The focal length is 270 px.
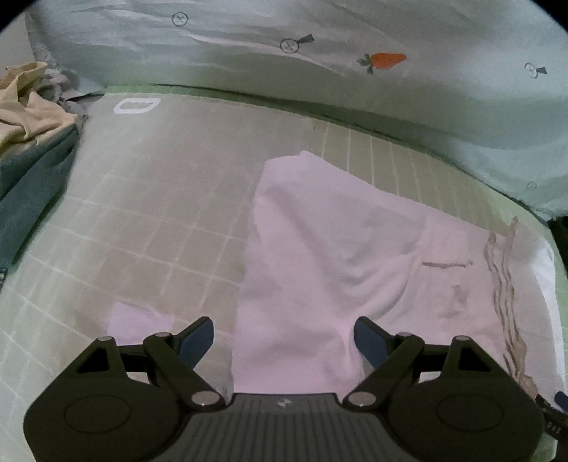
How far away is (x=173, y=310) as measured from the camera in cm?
20.2

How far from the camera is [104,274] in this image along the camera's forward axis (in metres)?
0.20

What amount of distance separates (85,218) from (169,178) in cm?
11.3

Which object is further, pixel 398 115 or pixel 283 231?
pixel 398 115

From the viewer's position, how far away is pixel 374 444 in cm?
4.2

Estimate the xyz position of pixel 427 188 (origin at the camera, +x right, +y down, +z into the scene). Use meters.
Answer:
(0.216, -0.104, 0.360)

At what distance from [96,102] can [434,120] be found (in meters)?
0.66

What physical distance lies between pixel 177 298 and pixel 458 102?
48.8 centimetres

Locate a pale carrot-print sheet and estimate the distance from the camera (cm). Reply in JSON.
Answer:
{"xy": [319, 71], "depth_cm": 34.0}

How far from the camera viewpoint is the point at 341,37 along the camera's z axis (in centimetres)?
28.3

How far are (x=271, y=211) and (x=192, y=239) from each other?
86 mm

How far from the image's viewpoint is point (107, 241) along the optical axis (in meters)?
0.22

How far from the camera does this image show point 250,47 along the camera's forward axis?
12.40 inches

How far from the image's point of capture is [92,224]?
9.02 inches

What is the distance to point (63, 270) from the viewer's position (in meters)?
0.19

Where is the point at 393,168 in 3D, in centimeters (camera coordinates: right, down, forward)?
(16.2, -13.2, 36.6)

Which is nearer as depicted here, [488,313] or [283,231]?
[283,231]
